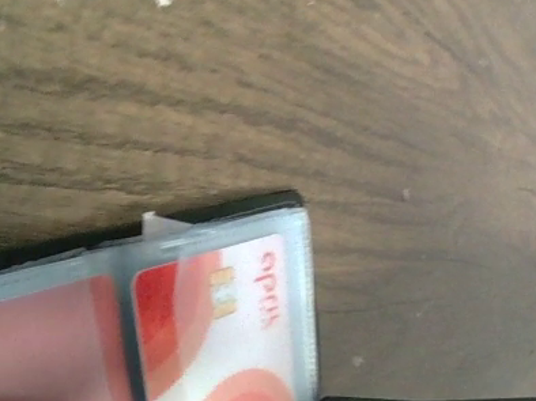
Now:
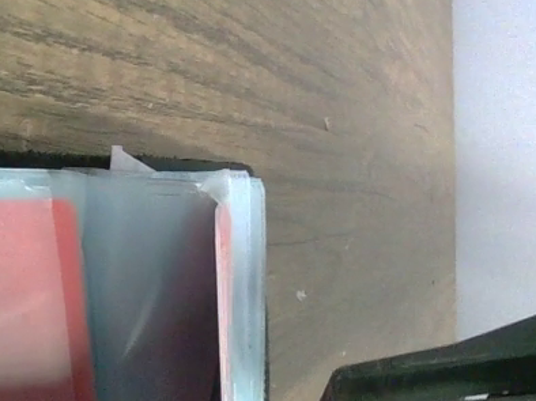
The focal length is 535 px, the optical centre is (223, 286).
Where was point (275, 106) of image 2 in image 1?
[346, 183]
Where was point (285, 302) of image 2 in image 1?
[338, 366]
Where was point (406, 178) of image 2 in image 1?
[503, 244]
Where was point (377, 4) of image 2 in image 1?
[481, 73]
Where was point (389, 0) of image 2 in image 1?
[497, 67]
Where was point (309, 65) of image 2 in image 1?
[390, 141]
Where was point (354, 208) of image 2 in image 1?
[432, 276]
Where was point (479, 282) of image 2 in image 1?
out of view
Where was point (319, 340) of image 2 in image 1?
out of view
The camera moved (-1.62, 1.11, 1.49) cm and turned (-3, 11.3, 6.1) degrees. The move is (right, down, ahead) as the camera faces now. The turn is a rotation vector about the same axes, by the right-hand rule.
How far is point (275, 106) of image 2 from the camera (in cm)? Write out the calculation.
Match in image 1: (346, 183)
Lens distortion: small
Corrected for the turn = (346, 183) rotated by (3, -11.3, -6.1) degrees = (226, 150)
Parallax in x = 226 - 275 = -49 px
Pixels from centre = 226 - 223 = 3 px
Depth = (focal length * move right - pixels from centre * move ahead) / parallax = (535 * (-1.62) - 3 * 1.49) / (-49) = (-866.7 - 4.47) / (-49) = -871.17 / (-49) = 17.8 cm
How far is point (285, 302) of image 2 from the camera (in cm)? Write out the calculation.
Match in image 1: (338, 366)
Lens distortion: small
Corrected for the turn = (338, 366) rotated by (3, -11.3, -6.1) degrees = (237, 329)
Parallax in x = 237 - 285 = -48 px
Pixels from centre = 237 - 223 = 14 px
Depth = (focal length * move right - pixels from centre * move ahead) / parallax = (535 * (-1.62) - 14 * 1.49) / (-48) = (-866.7 - 20.86) / (-48) = -887.56 / (-48) = 18.5 cm
